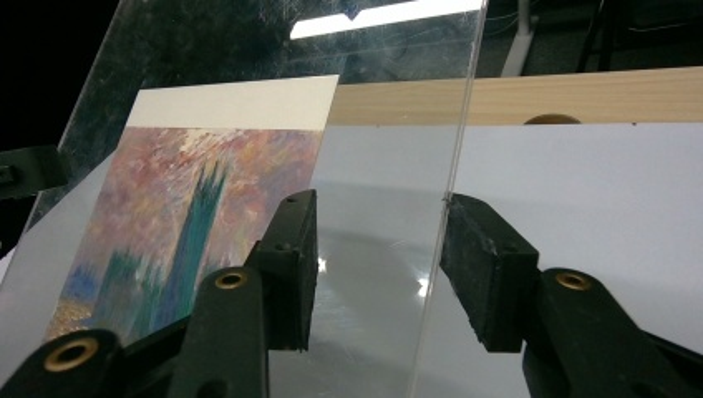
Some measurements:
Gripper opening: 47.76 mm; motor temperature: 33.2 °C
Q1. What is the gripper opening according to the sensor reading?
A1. The gripper opening reads 47.76 mm.

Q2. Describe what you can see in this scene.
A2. Two black gripper fingers reach into view over a clear, scratched transparent sheet. A painted picture with a pale border along one edge is on the left, showing a teal tower-like shape against a pink and orange background. A white surface and a strip of light wood are visible behind.

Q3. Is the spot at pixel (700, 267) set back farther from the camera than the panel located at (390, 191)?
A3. yes

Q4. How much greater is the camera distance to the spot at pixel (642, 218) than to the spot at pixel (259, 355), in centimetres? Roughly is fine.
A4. Looks like 16 centimetres.

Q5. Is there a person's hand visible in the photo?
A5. No, there is no hand visible in the photo.

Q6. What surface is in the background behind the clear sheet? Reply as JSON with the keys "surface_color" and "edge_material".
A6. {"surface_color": "white", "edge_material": "light wood"}

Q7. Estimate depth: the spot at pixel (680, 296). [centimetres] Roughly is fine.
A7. I'd say 18 centimetres.

